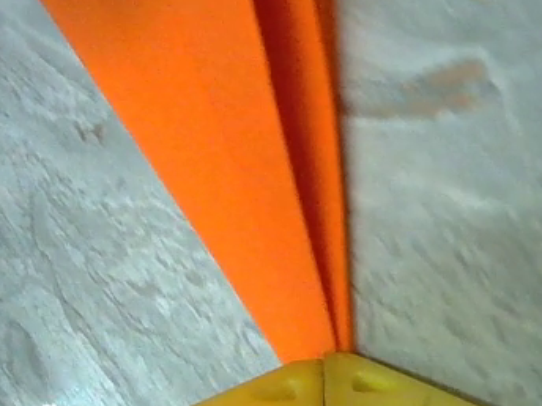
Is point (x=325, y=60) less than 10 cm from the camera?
yes

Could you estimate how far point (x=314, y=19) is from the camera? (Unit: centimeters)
Approximately 7.5 cm.

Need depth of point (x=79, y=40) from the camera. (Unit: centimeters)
Roughly 12.3 cm.

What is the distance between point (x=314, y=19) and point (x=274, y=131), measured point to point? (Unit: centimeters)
Just about 1.8 cm.

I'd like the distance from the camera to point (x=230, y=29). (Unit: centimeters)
Close to 8.7 cm.

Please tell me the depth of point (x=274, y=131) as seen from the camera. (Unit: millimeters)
I'd say 87 mm.

